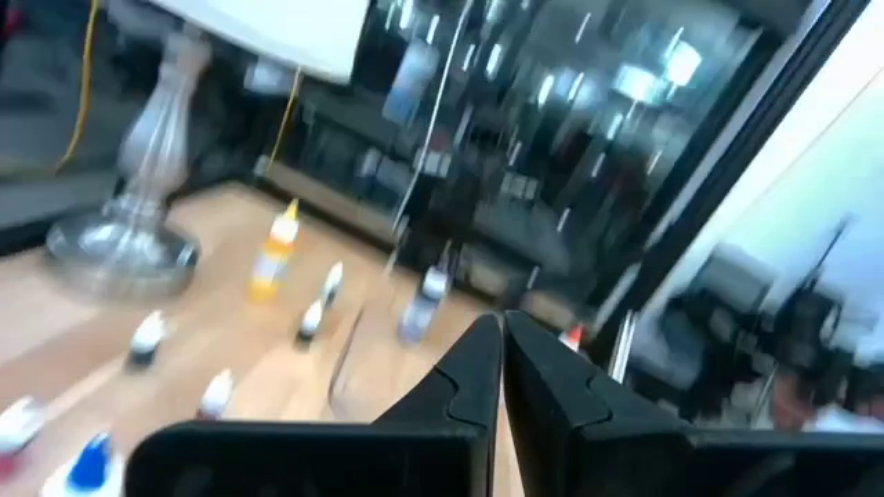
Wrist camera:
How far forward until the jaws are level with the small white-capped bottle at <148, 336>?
24.4 cm
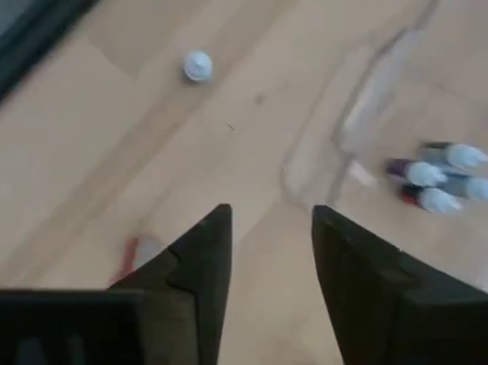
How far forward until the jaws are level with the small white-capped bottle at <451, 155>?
15.7 cm
